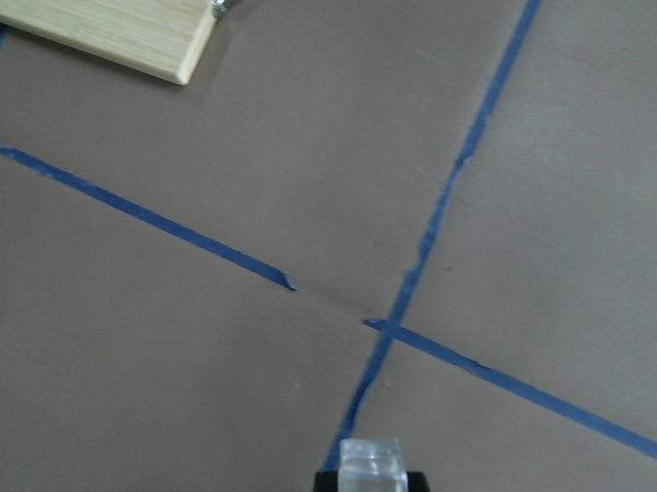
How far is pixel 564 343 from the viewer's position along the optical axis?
32.9cm

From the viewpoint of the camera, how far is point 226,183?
0.368 meters

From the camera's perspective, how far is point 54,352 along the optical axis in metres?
0.362

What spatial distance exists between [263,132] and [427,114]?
0.127 m

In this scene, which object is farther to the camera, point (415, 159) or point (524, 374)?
point (415, 159)

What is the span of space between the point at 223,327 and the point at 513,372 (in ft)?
0.689

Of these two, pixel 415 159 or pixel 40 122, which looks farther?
pixel 40 122

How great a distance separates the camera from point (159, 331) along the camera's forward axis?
357 millimetres

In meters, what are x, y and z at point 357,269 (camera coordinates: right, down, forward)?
(0.021, 0.018, 0.350)

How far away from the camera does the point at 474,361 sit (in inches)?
13.10

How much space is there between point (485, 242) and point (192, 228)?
22.0cm

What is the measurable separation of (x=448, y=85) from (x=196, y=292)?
24.8cm

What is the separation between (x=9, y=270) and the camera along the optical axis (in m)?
0.374

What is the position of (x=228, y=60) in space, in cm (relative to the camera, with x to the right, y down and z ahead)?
(-8.2, -14.8, 38.3)

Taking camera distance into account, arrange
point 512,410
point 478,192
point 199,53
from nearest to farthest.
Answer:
1. point 512,410
2. point 478,192
3. point 199,53

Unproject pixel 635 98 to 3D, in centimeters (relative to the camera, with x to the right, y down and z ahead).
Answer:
(22.6, -10.8, 34.8)

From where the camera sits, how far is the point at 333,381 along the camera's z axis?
0.340 m

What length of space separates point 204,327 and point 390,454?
222 millimetres

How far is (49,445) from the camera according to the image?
0.352 m

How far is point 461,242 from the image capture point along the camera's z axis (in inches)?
13.59

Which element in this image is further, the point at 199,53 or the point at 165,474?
the point at 199,53

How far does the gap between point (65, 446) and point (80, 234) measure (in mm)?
160

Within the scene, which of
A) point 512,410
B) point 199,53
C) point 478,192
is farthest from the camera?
point 199,53
